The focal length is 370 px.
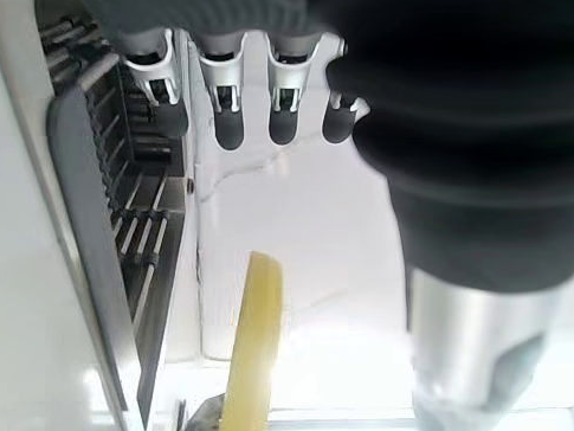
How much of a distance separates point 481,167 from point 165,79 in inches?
4.93

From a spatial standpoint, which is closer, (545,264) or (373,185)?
(545,264)

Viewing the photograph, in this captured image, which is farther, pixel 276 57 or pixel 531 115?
pixel 276 57

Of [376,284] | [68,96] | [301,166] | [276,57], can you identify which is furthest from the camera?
[376,284]

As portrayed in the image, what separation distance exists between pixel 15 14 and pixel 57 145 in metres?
0.029

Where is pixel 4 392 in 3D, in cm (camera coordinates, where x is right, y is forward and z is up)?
(-7.6, 9.6, -4.7)

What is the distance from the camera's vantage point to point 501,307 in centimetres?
6.8

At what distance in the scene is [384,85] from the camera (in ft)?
0.190

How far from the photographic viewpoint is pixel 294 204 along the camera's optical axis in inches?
29.72

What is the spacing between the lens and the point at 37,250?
0.319 feet

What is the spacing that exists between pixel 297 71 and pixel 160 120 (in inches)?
2.75

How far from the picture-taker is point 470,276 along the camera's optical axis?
66mm

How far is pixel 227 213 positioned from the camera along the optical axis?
2.476 feet

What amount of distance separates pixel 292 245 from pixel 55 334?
71.4 cm

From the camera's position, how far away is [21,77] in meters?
0.080

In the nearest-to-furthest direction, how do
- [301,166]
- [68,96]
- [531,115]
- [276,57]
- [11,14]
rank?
[531,115]
[11,14]
[68,96]
[276,57]
[301,166]

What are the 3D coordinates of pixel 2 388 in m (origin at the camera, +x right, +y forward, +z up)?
(-0.075, 0.096, -0.046)

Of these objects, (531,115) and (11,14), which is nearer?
(531,115)

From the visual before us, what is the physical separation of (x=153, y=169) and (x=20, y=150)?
1.235 ft

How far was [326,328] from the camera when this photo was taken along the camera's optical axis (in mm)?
1016

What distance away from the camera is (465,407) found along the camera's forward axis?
8.3 centimetres

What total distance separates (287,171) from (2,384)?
0.629 metres

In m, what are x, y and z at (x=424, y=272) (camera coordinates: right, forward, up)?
(0.026, 0.071, -0.011)
